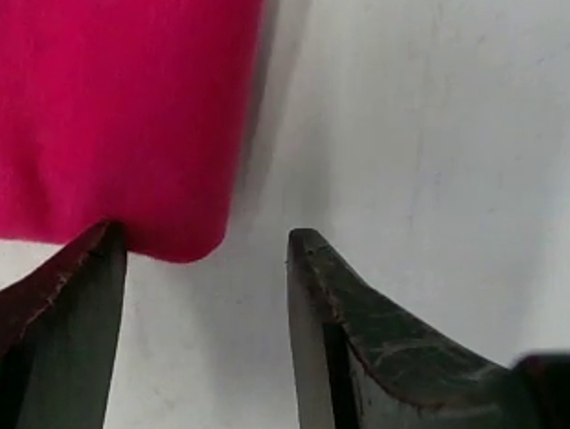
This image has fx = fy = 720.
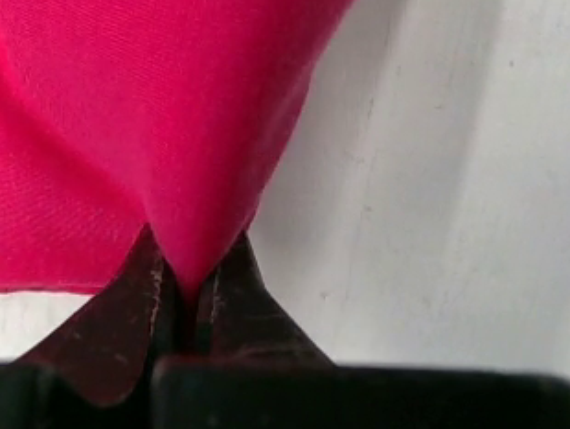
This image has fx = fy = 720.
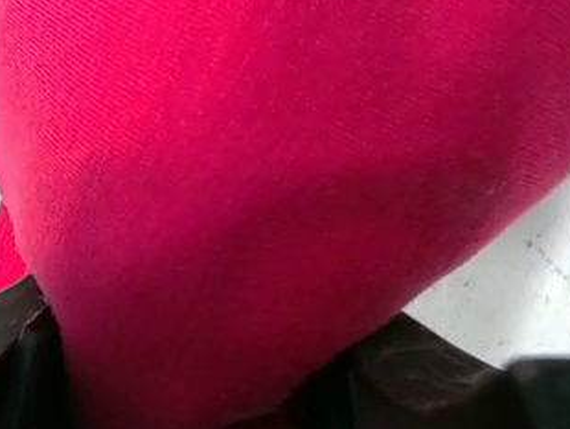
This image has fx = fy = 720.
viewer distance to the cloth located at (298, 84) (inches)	3
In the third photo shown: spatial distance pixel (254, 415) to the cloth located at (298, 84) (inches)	2
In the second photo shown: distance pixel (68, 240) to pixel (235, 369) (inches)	5
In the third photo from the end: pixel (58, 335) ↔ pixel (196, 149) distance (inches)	2
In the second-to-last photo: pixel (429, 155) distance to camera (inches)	7
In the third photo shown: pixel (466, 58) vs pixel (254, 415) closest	pixel (466, 58)
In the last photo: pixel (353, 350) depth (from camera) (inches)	4
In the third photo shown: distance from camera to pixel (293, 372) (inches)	4
